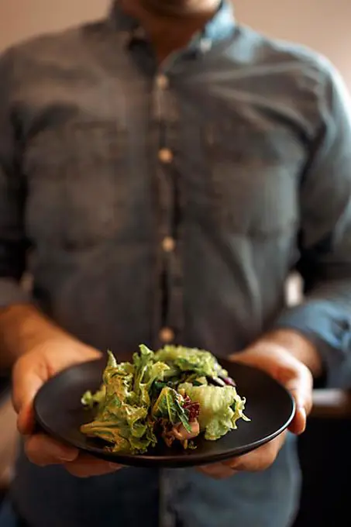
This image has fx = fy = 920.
From the black plate at x=232, y=445 to the green salad at x=163, y=401 it is 2.7 inches.
At its longest, the green salad at x=163, y=401 measures roughly 5.0 inches.
Measured along its longest side, the black plate at x=232, y=445 is about 8.5 inches.
